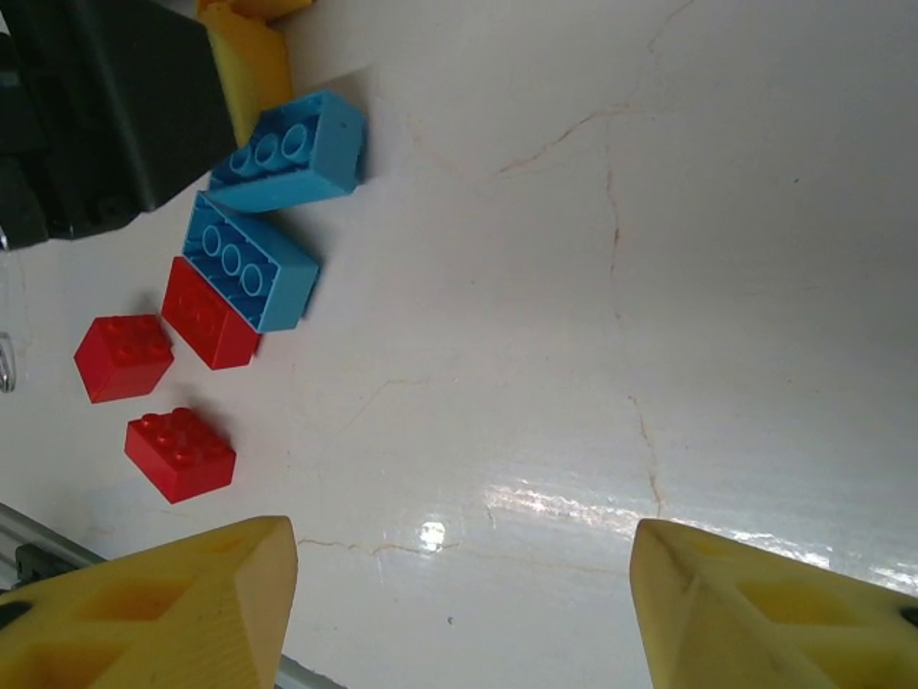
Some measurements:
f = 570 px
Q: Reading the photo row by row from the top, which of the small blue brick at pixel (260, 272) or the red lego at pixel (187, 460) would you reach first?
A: the small blue brick
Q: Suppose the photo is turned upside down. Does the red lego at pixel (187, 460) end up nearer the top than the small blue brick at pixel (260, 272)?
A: yes
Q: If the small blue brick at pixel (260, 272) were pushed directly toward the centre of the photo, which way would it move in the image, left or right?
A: right
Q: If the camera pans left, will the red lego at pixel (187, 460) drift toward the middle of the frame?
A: yes
